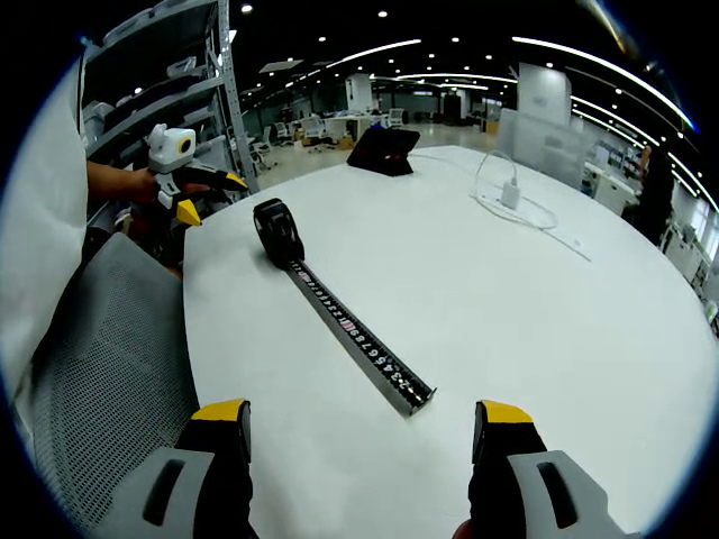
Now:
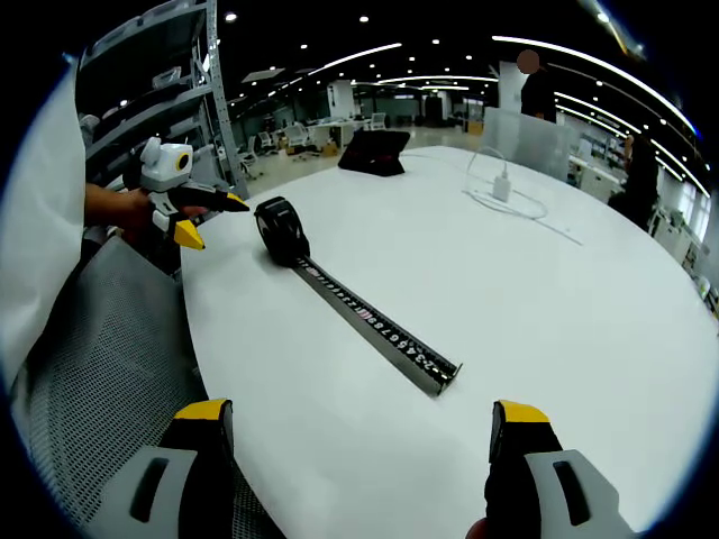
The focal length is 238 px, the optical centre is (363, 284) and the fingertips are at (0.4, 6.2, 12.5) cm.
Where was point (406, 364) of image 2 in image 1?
[381, 381]
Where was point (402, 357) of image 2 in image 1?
[378, 374]
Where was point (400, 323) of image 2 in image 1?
[381, 338]
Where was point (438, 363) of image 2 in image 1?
[414, 383]
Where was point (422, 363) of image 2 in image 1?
[398, 382]
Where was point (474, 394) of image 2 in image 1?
[447, 416]
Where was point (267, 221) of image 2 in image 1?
[263, 223]
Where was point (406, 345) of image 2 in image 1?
[384, 361]
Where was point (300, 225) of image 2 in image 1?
[295, 228]
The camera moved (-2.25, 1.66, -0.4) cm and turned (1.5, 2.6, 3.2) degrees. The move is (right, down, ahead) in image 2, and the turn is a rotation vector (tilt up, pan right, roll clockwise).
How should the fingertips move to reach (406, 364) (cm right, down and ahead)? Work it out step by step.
Same point in image 1: (381, 381)
Lens distortion: small
Without the rotation = (381, 381) rotated by (-1.5, -2.6, -3.2) degrees = (376, 387)
Disparity in x = 376 - 406 = -30 px
Pixels from centre = 376 - 363 = 13 px
Depth = (focal length * move right - pixels from centre * move ahead) / disparity = (238 * (-2.25) - 13 * (-0.4)) / (-30) = (-535.5 - (-5.2)) / (-30) = -530.3 / (-30) = 17.7 cm
Right of the camera ≈ 3.3 cm
Down from the camera ≈ 6.3 cm
From the fingertips = (right, down, depth) - fingertips = (3.3, 6.3, 17.7) - (0.4, 6.2, 12.5) = (2.9, 0.1, 5.2) cm
Would the fingertips close on that exact spot? no
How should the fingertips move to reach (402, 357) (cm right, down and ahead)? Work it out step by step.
Same point in image 1: (378, 374)
Lens distortion: small
Without the rotation = (378, 374) rotated by (-1.5, -2.6, -3.2) degrees = (372, 380)
Disparity in x = 372 - 402 = -30 px
Pixels from centre = 372 - 363 = 9 px
Depth = (focal length * move right - pixels from centre * move ahead) / disparity = (238 * (-2.25) - 9 * (-0.4)) / (-30) = (-535.5 - (-3.6)) / (-30) = -531.9 / (-30) = 17.7 cm
Right of the camera ≈ 3.0 cm
Down from the camera ≈ 5.7 cm
From the fingertips = (right, down, depth) - fingertips = (3.0, 5.7, 17.7) - (0.4, 6.2, 12.5) = (2.6, -0.5, 5.2) cm
Would the fingertips close on that exact spot? no
